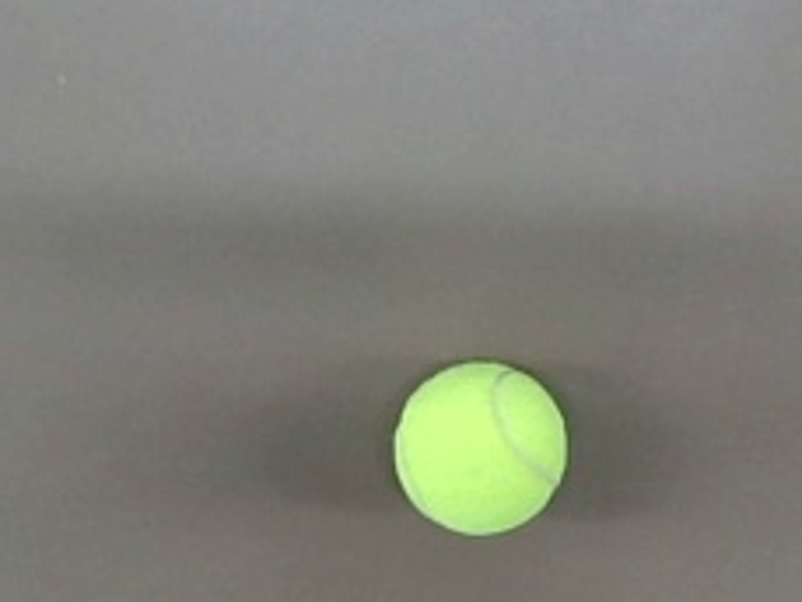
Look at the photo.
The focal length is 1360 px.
Query: How wide is the ball seen at column 478, row 432, for grasping purposes in centimeters? Number only.
Result: 6.1
